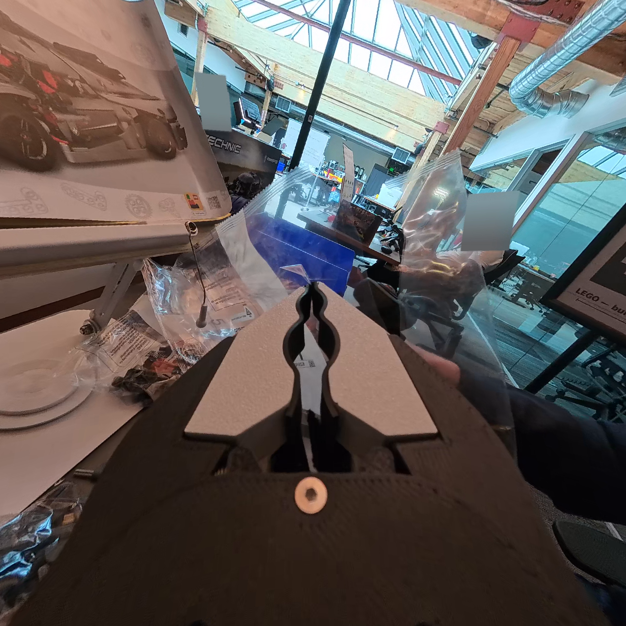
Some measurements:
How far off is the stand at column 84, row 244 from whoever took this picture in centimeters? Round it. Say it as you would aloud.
Sixteen centimetres
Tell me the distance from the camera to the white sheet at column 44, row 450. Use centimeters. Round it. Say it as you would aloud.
Twenty-one centimetres
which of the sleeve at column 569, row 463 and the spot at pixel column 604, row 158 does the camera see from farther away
The spot at pixel column 604, row 158
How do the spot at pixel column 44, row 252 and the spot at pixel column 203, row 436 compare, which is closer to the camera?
The spot at pixel column 203, row 436
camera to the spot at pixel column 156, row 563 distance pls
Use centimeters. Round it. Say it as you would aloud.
Four centimetres
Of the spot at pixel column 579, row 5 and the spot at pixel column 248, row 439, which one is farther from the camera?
The spot at pixel column 579, row 5
